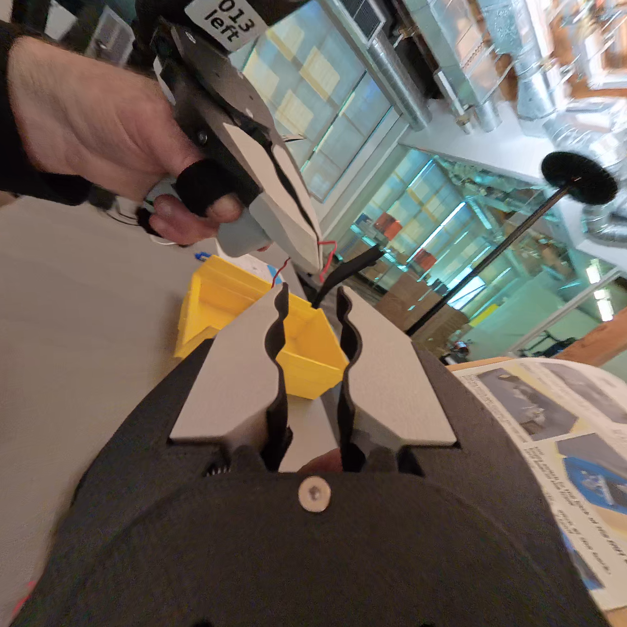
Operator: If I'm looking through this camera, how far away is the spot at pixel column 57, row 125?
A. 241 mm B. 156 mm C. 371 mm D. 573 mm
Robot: B. 156 mm
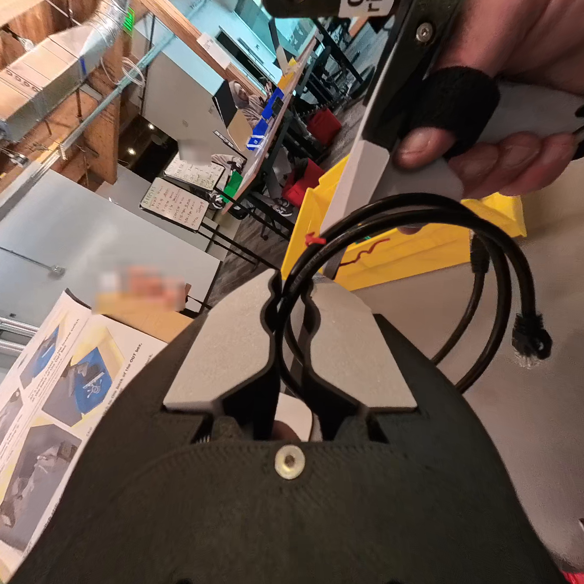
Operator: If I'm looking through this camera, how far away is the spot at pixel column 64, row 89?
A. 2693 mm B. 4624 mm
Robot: A. 2693 mm
